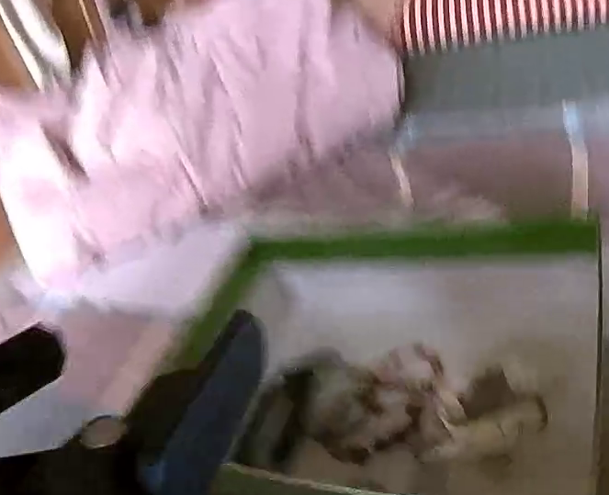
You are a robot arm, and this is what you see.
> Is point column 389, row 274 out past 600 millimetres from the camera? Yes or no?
No.
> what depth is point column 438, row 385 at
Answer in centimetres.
36 centimetres.
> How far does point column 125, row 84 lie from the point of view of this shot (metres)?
0.68 metres.
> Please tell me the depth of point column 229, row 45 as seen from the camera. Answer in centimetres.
69 centimetres.
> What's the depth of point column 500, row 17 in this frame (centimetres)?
81 centimetres.
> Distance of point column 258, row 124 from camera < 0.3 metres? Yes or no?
No.
